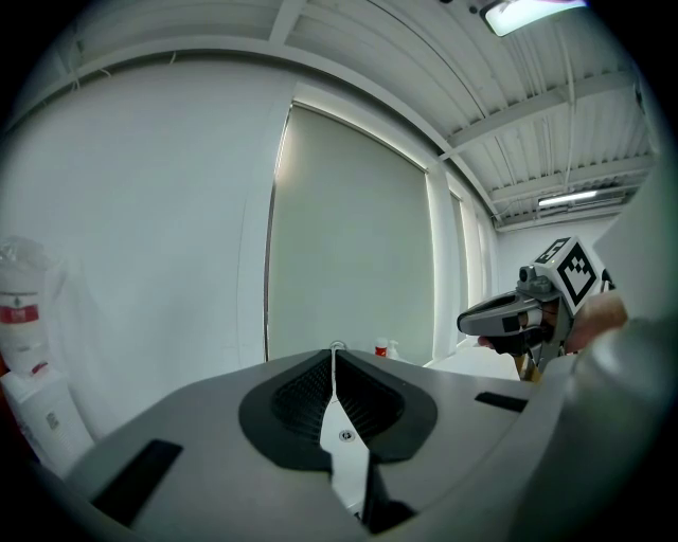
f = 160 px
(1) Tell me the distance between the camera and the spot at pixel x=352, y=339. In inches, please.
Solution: It's 36.2 inches away.
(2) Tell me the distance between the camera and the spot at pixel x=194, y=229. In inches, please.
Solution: It's 17.7 inches away.
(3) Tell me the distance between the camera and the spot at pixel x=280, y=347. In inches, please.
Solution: It's 28.2 inches away.
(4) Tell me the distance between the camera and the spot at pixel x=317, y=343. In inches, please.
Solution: It's 31.9 inches away.
